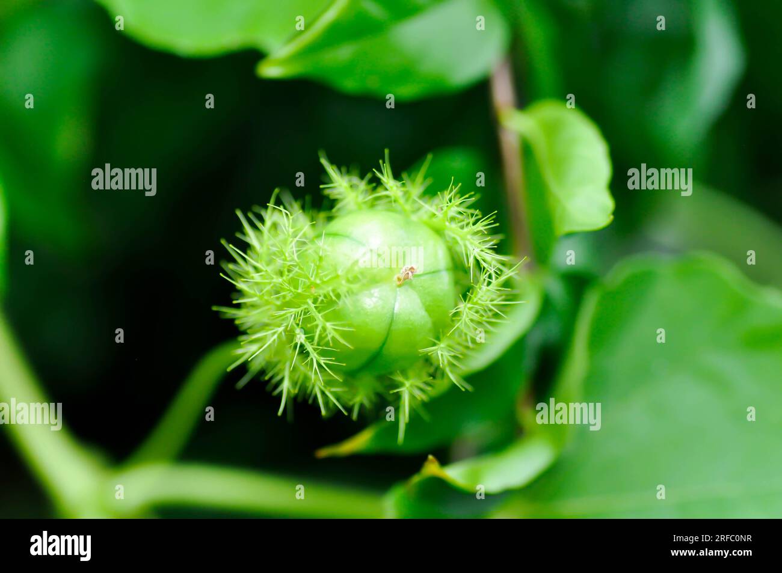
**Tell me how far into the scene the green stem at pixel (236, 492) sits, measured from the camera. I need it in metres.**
0.158

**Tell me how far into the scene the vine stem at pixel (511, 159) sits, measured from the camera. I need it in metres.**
0.155

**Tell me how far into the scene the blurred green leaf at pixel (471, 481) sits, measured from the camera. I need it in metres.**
0.132

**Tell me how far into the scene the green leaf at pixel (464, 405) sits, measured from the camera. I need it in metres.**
0.146

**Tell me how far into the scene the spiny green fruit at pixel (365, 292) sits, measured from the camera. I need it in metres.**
0.124

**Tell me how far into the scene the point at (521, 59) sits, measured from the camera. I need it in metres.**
0.163

